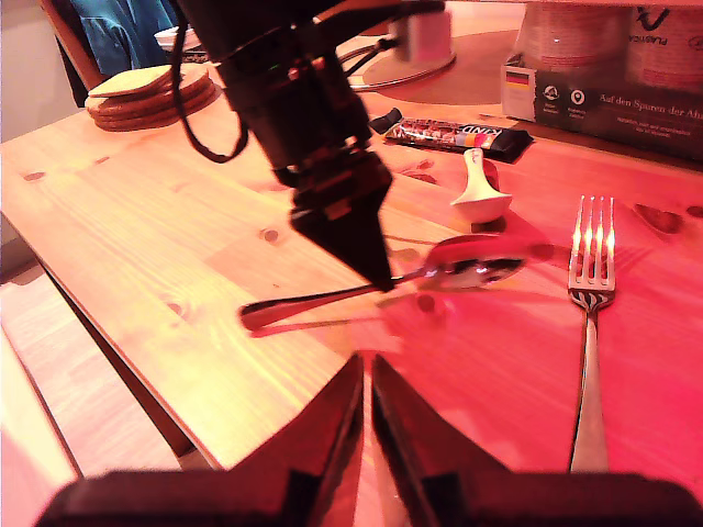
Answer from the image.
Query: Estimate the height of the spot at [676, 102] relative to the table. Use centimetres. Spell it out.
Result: Four centimetres.
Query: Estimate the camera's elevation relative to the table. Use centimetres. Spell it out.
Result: Twenty-three centimetres.
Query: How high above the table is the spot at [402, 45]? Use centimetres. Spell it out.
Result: Sixteen centimetres.
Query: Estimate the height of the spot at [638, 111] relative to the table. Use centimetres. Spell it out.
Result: Three centimetres.
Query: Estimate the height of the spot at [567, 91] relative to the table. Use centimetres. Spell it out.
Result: Four centimetres.
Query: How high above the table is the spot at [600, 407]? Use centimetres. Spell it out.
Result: Zero centimetres.
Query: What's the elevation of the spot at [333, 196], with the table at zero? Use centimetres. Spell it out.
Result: Ten centimetres.
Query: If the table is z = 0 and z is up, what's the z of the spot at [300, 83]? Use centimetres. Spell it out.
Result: Sixteen centimetres.
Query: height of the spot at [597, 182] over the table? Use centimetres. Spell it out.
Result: Zero centimetres.
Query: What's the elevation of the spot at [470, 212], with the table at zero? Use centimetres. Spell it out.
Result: Two centimetres.
